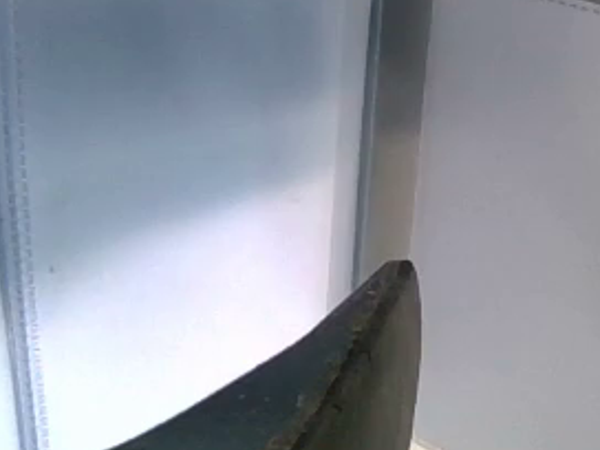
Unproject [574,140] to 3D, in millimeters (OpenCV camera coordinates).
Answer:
(48, -15, 162)

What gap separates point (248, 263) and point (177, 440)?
8.8 cm

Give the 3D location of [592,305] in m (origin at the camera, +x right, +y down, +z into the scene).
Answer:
(0.053, 0.015, 0.168)

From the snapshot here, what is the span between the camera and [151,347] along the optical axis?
169 millimetres

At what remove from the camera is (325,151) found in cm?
17.3

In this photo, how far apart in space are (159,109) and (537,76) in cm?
6.3

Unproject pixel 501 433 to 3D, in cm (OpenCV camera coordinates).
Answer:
(4.0, 4.1, 18.5)

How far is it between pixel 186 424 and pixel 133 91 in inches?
2.80

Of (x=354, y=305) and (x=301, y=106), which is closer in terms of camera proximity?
(x=354, y=305)

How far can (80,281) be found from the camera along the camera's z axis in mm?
158

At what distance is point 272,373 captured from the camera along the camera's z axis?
103 mm

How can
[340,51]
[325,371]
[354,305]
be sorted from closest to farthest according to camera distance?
[325,371] → [354,305] → [340,51]

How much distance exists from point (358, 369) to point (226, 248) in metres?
0.071

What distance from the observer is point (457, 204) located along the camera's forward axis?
0.179 m

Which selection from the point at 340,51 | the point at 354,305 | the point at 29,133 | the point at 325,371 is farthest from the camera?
the point at 340,51

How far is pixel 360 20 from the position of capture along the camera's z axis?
166 mm

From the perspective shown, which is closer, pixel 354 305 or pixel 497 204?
pixel 354 305

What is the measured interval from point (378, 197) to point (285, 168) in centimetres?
2.4

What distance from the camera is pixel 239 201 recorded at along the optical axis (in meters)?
0.167

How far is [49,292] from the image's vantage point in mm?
155

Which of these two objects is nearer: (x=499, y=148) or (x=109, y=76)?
(x=109, y=76)

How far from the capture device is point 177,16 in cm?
14.9
